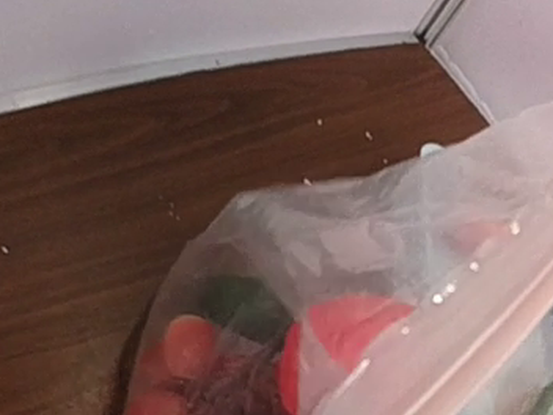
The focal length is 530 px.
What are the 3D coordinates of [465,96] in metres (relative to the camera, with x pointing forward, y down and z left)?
(0.694, -0.155, -0.263)

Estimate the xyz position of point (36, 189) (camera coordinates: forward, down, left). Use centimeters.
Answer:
(40.4, -1.5, 19.7)

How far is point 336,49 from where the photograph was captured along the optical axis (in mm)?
647

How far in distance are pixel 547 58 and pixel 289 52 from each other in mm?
347

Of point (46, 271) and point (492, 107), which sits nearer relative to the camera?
point (46, 271)

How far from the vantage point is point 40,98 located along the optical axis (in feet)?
1.488

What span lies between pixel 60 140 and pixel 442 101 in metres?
0.475

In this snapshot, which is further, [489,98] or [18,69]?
[489,98]

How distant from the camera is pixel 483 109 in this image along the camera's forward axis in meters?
0.696

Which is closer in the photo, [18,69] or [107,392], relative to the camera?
[107,392]

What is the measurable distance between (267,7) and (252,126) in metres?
0.148

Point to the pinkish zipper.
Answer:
(550, 261)

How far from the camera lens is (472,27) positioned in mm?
709

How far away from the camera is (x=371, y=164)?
21.66 inches

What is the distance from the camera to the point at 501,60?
68.3 cm

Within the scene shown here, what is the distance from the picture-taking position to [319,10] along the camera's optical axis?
0.612m

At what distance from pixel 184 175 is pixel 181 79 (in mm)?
121

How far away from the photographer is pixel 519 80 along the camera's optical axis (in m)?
0.671
